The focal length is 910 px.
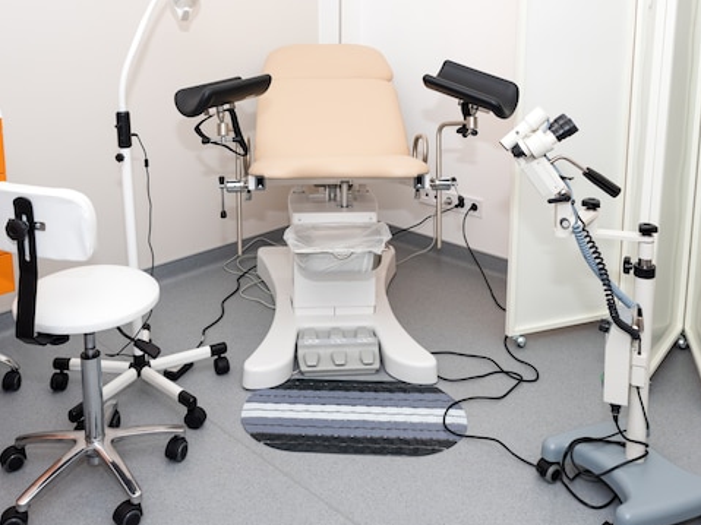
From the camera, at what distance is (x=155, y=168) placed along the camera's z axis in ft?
12.3

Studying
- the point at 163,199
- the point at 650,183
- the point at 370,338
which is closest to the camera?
the point at 650,183

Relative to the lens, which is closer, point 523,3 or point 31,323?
point 31,323

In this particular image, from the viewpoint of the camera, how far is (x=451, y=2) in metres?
3.86

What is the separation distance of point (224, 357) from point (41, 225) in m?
1.09

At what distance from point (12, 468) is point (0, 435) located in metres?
0.23

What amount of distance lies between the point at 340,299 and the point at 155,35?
4.37ft

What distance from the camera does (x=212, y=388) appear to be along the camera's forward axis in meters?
2.91

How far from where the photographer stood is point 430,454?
254 cm

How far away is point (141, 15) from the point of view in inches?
138

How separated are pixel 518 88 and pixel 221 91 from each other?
3.06ft

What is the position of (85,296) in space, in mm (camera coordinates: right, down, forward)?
(-662, 84, 2249)

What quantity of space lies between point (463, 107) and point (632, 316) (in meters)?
0.96

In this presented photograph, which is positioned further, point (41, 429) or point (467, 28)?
point (467, 28)

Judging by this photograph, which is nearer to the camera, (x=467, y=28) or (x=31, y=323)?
(x=31, y=323)

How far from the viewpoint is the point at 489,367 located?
10.1 ft

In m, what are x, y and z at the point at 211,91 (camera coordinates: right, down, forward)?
(-0.42, -0.52, 2.71)

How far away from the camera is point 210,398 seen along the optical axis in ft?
9.34

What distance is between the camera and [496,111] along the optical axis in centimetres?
262

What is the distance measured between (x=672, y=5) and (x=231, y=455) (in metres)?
1.72

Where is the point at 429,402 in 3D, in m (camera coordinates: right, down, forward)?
(0.24, 0.43, 2.81)

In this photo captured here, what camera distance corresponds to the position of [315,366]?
9.70ft

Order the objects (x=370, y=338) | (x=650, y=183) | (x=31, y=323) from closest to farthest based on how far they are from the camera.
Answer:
1. (x=31, y=323)
2. (x=650, y=183)
3. (x=370, y=338)
